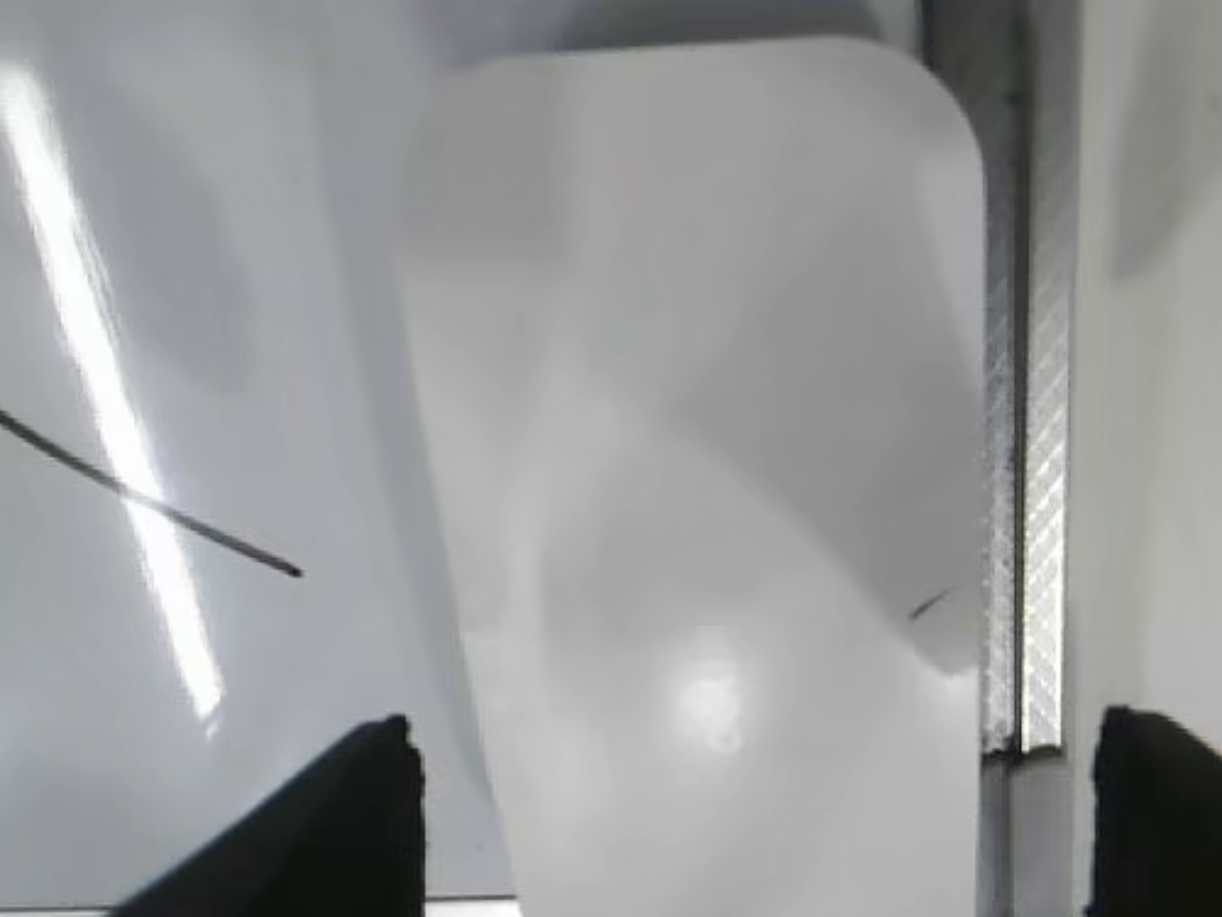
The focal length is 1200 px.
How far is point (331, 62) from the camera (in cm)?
14.3
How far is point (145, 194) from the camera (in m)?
0.151
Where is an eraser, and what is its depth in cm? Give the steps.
Location: (707, 514)
Opposite edges: (445, 531), (980, 526)
Span in the image = sqrt((980 - 445)^2 + (531 - 526)^2) = 535 px
Physical span: about 6.0 cm
Depth = focal length * physical span / span in the image = 1200 * 6.0 / 535 = 13.5 cm
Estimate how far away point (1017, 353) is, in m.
0.154
